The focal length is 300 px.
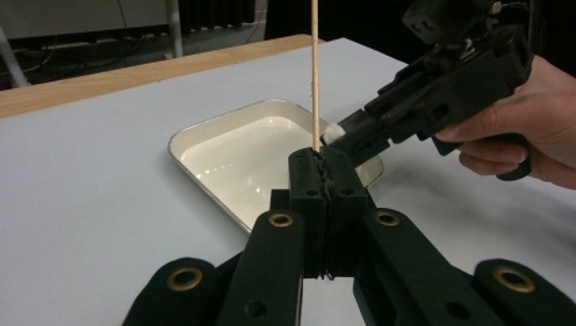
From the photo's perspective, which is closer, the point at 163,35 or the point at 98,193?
the point at 98,193

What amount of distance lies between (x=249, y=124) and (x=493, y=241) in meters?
0.247

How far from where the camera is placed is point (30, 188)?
216 millimetres

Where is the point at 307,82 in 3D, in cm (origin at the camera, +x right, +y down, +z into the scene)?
(2.8, -11.6, 42.0)

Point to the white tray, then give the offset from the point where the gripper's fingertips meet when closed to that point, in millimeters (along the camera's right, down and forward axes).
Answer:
(204, 136), offset (-89, -33, 167)

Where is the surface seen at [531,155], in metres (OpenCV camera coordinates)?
(0.178, -0.006, 0.214)

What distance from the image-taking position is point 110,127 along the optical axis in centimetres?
28.4

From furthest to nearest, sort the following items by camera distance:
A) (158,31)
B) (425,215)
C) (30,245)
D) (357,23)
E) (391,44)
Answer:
(158,31), (357,23), (391,44), (425,215), (30,245)

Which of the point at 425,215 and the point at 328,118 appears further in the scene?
the point at 328,118

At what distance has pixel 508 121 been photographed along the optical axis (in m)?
0.180

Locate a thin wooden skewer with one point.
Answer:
[314,67]

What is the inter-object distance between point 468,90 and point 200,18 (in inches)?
92.74

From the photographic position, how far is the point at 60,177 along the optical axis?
228 mm

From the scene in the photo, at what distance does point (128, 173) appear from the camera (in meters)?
0.242

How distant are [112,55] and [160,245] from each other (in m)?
1.988

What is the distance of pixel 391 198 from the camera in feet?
0.861

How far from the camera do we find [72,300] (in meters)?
0.163

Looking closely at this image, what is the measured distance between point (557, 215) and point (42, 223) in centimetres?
42.8

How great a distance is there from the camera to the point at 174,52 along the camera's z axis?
1.722 m

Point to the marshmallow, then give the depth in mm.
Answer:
[333,133], 215 mm
